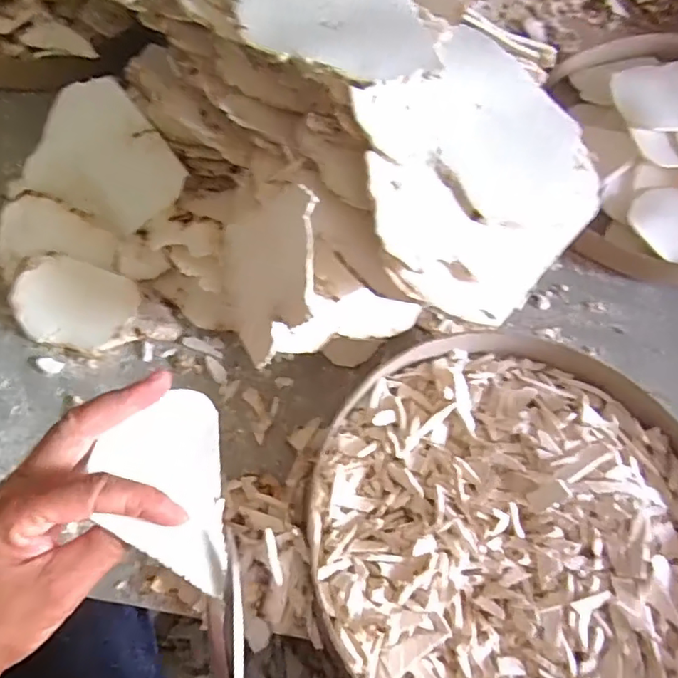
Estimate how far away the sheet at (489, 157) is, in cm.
38.7
